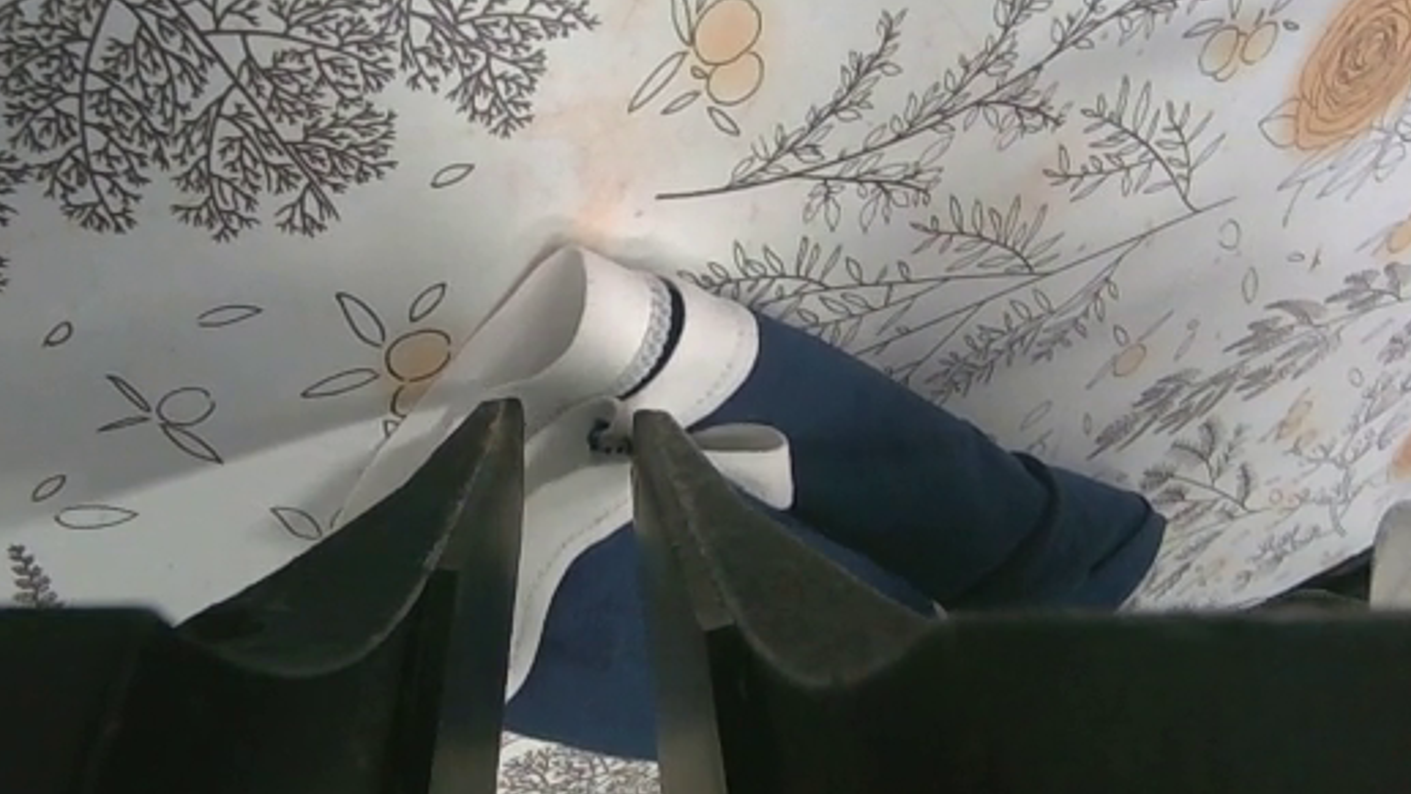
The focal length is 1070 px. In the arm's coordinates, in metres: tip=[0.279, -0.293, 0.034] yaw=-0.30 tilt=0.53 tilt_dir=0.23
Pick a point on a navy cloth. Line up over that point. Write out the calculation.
Navy cloth: at (929, 511)
Spot straight below the gripper: (569, 424)
Gap right in the picture ≈ 0.075 m
Gap up in the picture ≈ -0.050 m
Picture right, in the arm's axes = (cos(yaw), sin(yaw)) = (cos(-0.30), sin(-0.30)) = (0.955, -0.296)
Picture up, in the arm's axes = (-sin(yaw), cos(yaw)) = (0.296, 0.955)
Move = gap right * picture right + gap up * picture up = 0.075 * (0.955, -0.296) + (-0.050) * (0.296, 0.955) = (0.057, -0.070) m
Goal = tip + move = (0.279, -0.293) + (0.057, -0.070) = (0.336, -0.363) m
Distance to move = sqrt(0.057^2 + (-0.070)^2) = 0.090 m
Lined up to begin with (within 0.02 m)? 0.090 >= 0.02, so no
